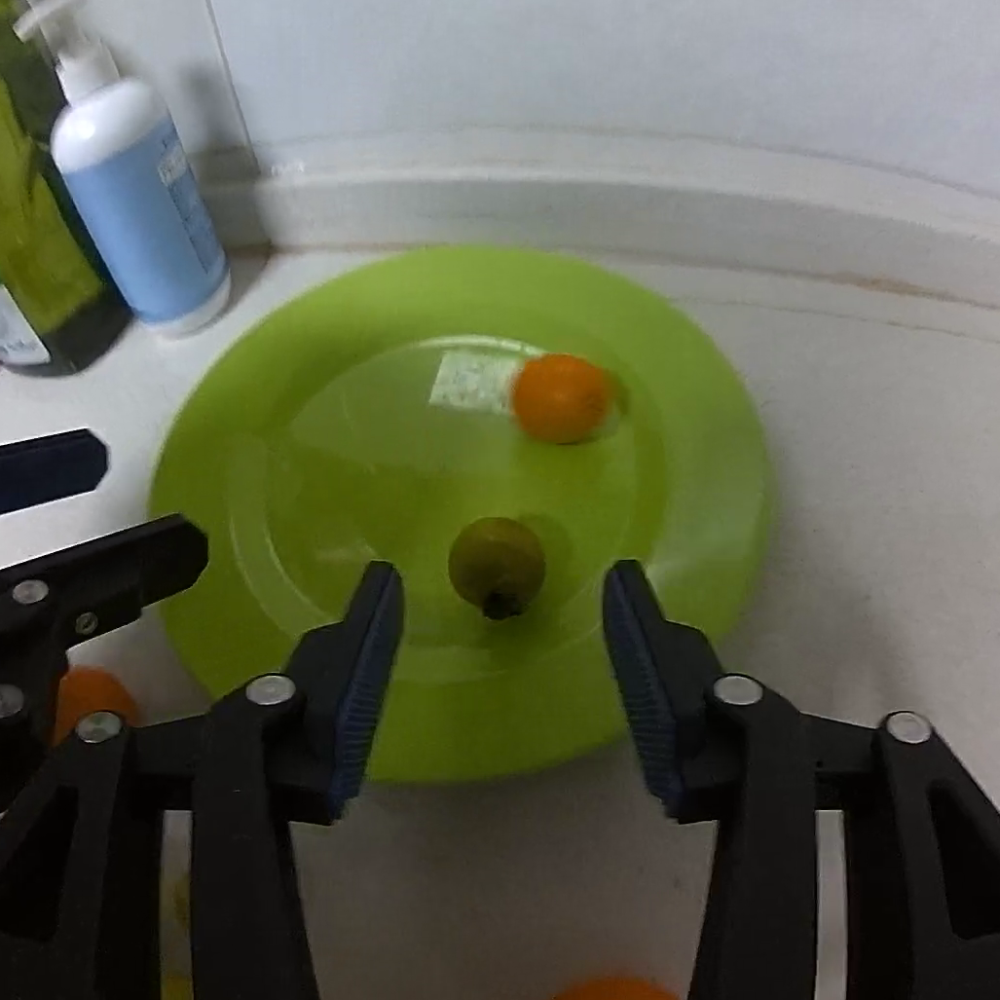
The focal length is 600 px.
Does the small orange fruit have a width larger than 3.5 inches? True or false? False
Which is farther away in this picture, the white-and-blue pump bottle or the green tomato? The white-and-blue pump bottle
how wide the green tomato is, in inches? About 1.1 inches
Estimate the camera's range to the small orange fruit. [inches] About 8.0 inches
what depth is the lime green plate at
[inches] About 8.3 inches
